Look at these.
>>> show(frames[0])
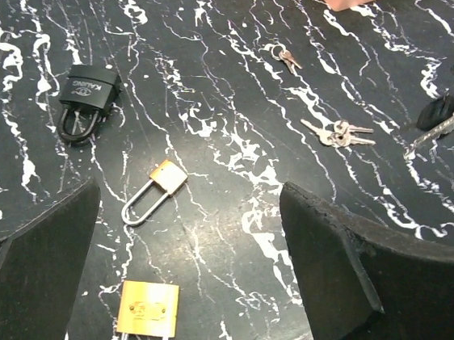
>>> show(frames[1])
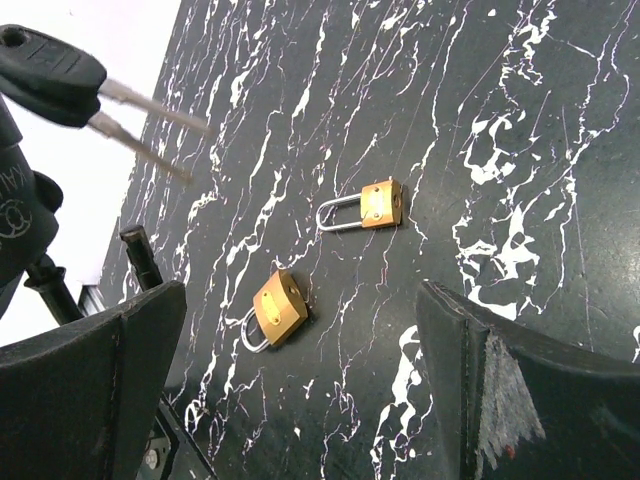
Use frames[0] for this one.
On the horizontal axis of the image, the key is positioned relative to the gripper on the right.
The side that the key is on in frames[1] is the left.
